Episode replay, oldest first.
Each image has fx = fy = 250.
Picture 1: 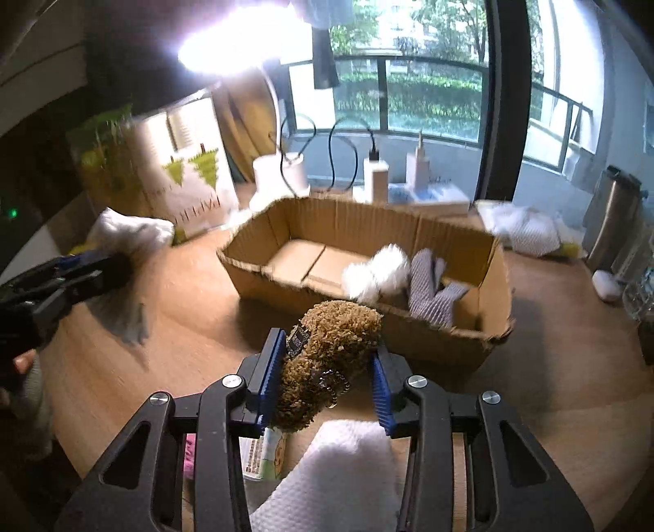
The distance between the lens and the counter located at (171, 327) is 0.248 metres.
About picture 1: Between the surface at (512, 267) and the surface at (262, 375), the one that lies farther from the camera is the surface at (512, 267).
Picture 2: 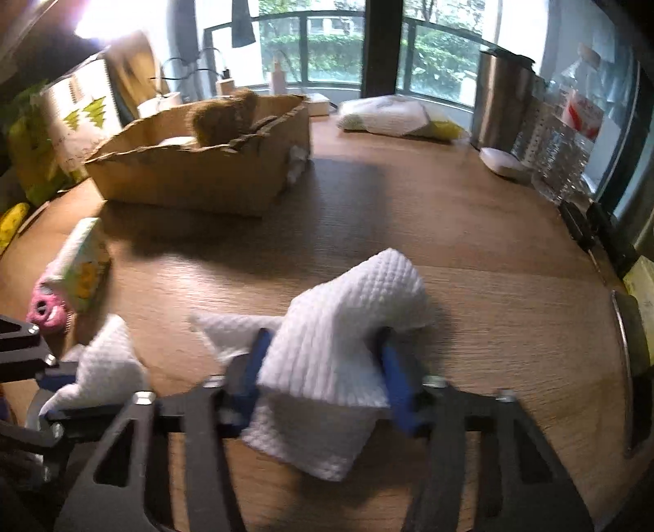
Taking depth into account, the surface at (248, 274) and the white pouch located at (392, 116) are 0.280 metres apart.
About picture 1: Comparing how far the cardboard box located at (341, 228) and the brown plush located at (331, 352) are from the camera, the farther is the cardboard box.
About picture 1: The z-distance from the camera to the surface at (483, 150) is 0.419 metres.
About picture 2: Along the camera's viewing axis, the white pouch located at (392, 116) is 0.285 metres out.
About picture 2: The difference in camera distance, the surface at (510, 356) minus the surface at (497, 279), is -0.035 metres.
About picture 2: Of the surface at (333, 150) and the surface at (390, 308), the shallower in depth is the surface at (390, 308).
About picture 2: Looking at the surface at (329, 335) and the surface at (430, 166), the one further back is the surface at (430, 166).
